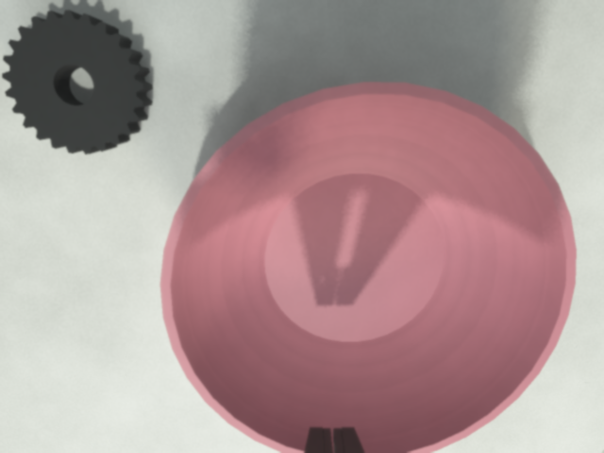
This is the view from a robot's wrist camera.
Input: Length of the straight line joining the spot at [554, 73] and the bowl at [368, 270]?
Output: 9.3 centimeters
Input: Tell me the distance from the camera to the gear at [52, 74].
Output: 13.1 centimeters
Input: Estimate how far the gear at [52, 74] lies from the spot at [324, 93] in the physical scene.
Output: 8.5 centimeters
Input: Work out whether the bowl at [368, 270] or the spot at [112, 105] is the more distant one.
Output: the bowl at [368, 270]
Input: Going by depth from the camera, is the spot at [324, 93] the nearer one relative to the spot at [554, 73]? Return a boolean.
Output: true
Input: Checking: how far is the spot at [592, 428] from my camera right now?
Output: 19.0 centimeters
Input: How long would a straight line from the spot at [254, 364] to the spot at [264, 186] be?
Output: 6.4 centimeters
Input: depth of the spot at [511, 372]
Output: 14.4 centimeters
